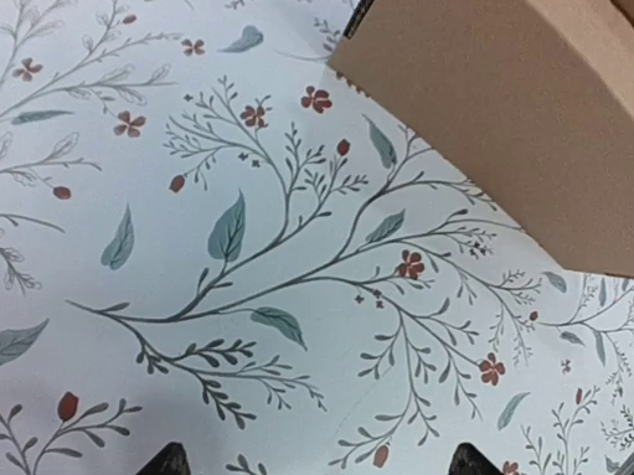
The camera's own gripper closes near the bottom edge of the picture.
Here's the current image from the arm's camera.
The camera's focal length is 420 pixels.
(1) how much left or right till im lined up with the box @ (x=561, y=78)
Use a full sentence.
Solution: The arm's lateral step to align the jaws with the box is 0.086 m right.
(2) vertical gripper-frame offset to the box? Use a full sentence.
Solution: Relative to where the jaws point in the wrist view, the box is 0.090 m up.
(3) How far is the box beyond where the jaws currently end, along the gripper axis? Use a full sentence.
Solution: Along where the gripper points, the separation between its tips and the box is 0.078 m.
